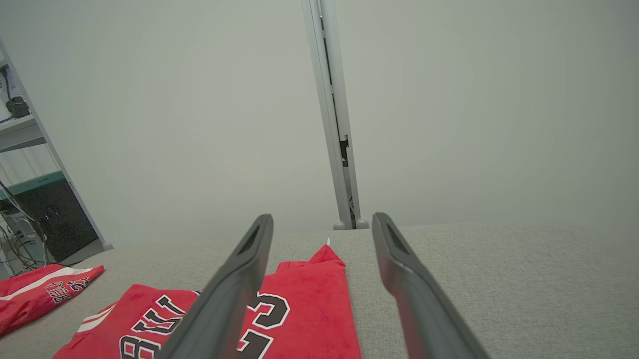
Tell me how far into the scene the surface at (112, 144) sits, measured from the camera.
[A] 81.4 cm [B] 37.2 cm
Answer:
[A]
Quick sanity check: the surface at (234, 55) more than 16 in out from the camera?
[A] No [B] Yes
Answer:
[B]
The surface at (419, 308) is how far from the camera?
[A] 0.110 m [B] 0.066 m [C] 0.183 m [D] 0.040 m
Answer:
[B]
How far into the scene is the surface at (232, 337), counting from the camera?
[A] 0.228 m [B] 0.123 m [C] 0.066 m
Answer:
[C]
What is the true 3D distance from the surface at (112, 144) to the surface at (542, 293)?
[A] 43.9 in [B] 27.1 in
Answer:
[A]
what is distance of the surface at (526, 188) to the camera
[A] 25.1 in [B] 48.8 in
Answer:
[A]
